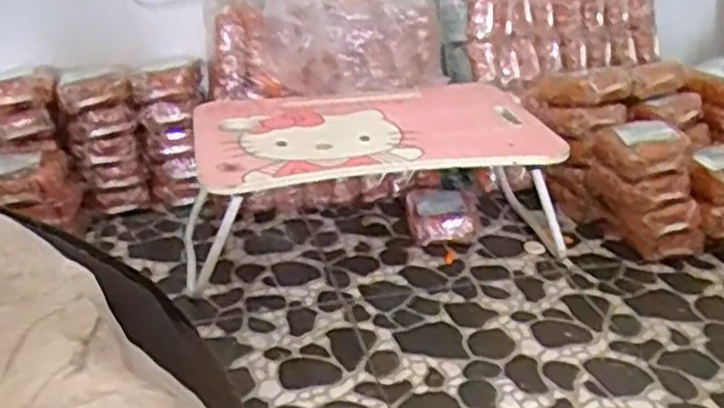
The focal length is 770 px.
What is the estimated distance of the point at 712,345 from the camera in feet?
3.728

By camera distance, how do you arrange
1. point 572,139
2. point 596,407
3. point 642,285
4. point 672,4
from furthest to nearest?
1. point 672,4
2. point 572,139
3. point 642,285
4. point 596,407

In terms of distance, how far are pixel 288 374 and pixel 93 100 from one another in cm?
60.6

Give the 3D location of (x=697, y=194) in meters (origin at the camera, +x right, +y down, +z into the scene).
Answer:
(0.572, -0.016, 1.314)

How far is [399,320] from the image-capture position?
3.961 feet

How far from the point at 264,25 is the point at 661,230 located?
74.7 cm

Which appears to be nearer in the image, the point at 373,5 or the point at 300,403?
the point at 300,403

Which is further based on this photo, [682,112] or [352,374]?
[682,112]

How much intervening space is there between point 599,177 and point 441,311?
1.311 ft

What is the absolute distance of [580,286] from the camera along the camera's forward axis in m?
1.278

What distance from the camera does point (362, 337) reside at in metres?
1.159

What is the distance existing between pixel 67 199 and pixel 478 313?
0.701 m

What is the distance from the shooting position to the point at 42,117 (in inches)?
50.99

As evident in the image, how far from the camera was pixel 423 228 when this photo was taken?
4.523 feet

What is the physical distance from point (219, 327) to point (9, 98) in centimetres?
50.4

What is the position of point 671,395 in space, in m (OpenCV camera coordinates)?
(0.419, 0.259, 1.044)

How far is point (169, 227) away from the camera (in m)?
1.426

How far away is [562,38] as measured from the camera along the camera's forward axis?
1505mm

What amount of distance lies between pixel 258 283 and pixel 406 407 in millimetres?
391

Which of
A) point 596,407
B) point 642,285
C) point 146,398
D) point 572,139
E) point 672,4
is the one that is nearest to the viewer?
point 146,398

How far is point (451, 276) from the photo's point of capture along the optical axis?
1299mm

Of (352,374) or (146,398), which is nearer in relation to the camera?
(146,398)

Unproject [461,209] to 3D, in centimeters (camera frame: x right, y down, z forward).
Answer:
(18.1, 1.0, 140.1)
